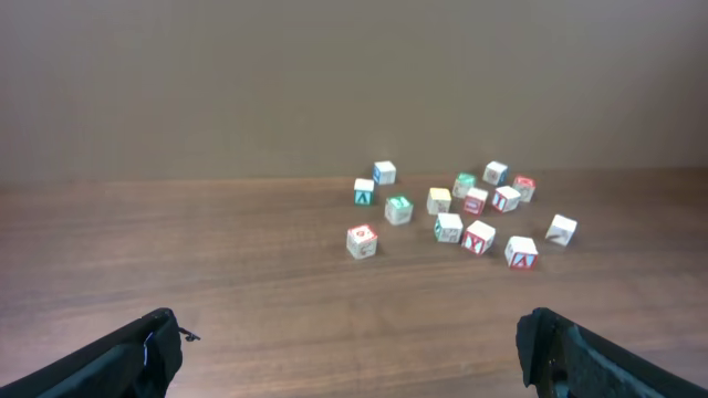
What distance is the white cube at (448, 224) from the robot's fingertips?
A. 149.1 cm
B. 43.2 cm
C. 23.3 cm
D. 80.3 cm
B.
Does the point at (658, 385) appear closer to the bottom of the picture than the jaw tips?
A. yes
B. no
A.
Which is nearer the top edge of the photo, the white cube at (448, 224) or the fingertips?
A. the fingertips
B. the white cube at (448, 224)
B.
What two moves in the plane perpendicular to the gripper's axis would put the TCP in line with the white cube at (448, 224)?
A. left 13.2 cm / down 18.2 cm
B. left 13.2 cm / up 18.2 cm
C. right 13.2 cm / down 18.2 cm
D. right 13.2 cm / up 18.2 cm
C.
